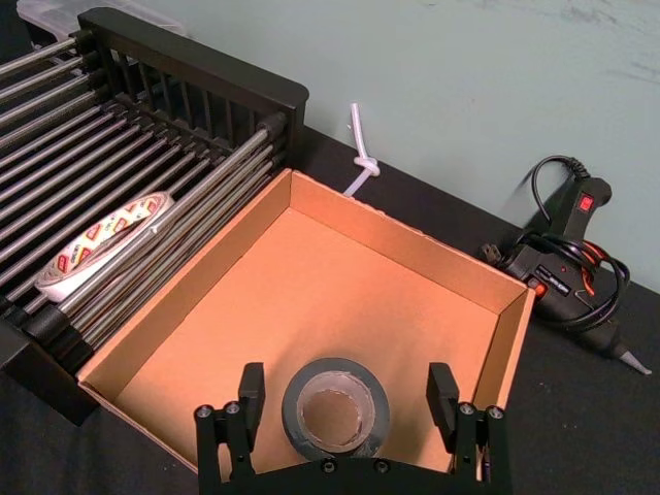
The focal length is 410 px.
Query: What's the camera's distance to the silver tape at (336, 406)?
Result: 247 millimetres.
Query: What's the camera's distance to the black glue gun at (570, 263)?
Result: 286 millimetres.
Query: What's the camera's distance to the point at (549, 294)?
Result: 283 millimetres.
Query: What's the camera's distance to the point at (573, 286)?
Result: 284 millimetres.
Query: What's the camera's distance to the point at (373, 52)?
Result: 339 millimetres.
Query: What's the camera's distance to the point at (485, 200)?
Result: 372 millimetres.
